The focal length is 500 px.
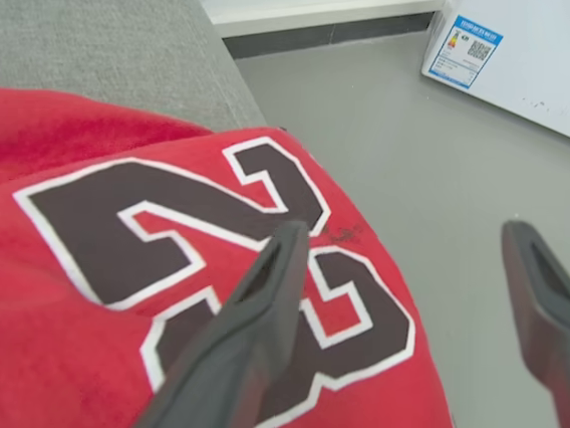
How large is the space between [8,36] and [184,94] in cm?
6.4

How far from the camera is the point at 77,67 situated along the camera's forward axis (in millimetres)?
208

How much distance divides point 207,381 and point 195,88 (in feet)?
0.574

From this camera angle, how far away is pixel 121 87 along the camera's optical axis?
209mm

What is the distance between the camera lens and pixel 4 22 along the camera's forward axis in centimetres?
21.2

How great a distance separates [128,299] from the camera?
13.6cm

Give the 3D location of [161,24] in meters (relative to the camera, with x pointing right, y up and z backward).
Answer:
(-0.056, 0.089, -0.246)

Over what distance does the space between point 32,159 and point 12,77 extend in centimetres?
4.2

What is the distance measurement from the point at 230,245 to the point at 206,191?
0.022 meters

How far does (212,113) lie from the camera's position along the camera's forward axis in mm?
222

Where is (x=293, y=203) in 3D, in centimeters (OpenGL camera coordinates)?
(0.3, 0.4, -17.1)

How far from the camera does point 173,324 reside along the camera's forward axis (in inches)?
5.23

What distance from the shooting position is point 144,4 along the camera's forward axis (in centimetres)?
24.9

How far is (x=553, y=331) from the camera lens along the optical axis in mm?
72

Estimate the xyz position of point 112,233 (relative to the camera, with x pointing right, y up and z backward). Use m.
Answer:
(-0.046, -0.005, -0.148)

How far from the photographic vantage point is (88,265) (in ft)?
0.459
